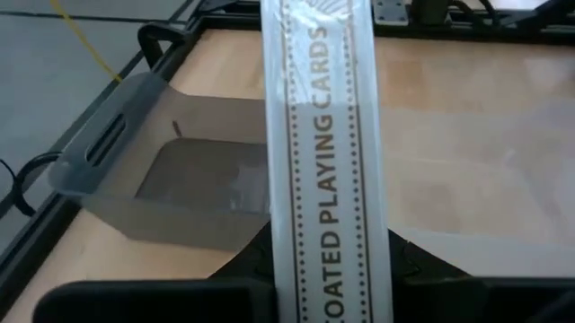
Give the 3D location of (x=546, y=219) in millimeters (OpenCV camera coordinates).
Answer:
(227, 49, 254)

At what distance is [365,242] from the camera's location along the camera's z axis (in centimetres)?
5.6

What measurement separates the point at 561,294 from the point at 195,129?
0.32 metres

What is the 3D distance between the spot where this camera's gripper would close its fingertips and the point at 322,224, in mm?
53

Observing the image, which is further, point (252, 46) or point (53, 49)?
point (53, 49)

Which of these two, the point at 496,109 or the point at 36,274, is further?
the point at 496,109

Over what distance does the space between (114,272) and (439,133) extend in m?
0.35

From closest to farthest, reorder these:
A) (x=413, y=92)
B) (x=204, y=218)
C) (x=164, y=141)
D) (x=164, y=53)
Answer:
(x=204, y=218) < (x=164, y=141) < (x=413, y=92) < (x=164, y=53)

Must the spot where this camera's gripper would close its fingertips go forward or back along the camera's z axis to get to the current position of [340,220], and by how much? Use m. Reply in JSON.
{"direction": "back", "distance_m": 0.053}

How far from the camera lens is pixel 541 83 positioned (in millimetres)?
377

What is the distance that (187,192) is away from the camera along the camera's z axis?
0.28 metres

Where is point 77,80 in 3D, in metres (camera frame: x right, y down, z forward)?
(-1.455, -0.578, 1.972)

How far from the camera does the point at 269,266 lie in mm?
63

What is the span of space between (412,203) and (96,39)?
2.85 m

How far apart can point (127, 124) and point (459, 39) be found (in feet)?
1.58

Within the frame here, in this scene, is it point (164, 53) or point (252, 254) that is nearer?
point (252, 254)

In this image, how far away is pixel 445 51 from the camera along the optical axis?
1.422 ft

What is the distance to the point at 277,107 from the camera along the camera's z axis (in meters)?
0.06

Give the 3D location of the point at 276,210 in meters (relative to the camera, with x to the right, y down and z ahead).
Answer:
(-0.003, 0.009, 0.058)

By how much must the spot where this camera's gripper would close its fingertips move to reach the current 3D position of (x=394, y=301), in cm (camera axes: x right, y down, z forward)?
(1.1, 0.9, -5.1)

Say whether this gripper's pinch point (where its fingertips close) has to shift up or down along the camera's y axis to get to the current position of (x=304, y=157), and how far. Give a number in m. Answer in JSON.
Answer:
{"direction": "up", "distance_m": 0.020}

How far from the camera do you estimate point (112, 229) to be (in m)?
0.26

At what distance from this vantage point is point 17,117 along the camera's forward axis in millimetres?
1733

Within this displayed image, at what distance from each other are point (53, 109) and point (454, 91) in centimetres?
220.0

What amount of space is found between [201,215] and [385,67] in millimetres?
337

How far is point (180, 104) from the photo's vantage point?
1.017ft

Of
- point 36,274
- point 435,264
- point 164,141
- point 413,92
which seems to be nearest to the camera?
point 435,264
